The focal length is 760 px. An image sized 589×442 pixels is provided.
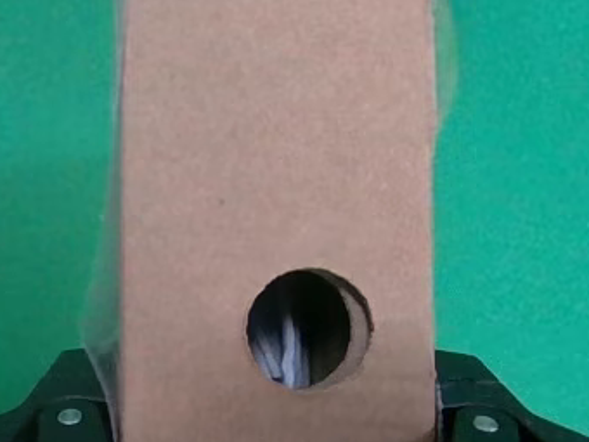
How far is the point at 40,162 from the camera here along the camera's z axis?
34.7cm

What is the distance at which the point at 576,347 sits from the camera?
367 millimetres

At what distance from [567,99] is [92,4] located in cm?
23.3

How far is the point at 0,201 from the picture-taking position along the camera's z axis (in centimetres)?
34.2

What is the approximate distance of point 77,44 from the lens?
1.177 ft

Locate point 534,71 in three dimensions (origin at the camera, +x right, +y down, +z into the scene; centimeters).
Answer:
(11.5, -7.1, 38.9)

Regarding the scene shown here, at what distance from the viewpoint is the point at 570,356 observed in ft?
1.201

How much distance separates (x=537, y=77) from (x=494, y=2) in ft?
0.139

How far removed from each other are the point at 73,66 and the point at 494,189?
20.9 cm

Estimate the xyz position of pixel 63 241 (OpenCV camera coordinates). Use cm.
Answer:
(-10.7, 1.0, 34.2)

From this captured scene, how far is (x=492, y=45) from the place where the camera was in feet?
1.277

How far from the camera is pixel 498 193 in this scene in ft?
1.238

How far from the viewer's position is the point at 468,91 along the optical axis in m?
0.385

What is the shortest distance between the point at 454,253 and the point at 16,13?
23.7 centimetres

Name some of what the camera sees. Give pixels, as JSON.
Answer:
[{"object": "box", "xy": [278, 143]}]
